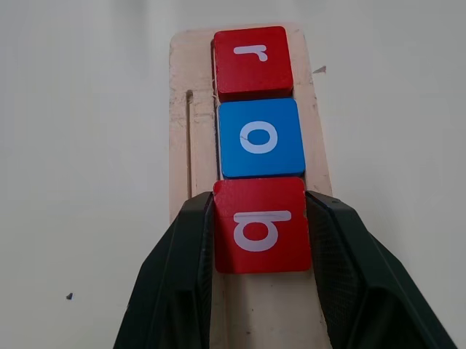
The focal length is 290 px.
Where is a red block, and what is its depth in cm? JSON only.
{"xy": [261, 221], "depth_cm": 9.8}
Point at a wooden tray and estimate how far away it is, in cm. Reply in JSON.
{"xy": [261, 310], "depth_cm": 9.9}
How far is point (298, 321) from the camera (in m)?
0.098
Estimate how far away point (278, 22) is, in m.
0.136
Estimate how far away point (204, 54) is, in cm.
12.9
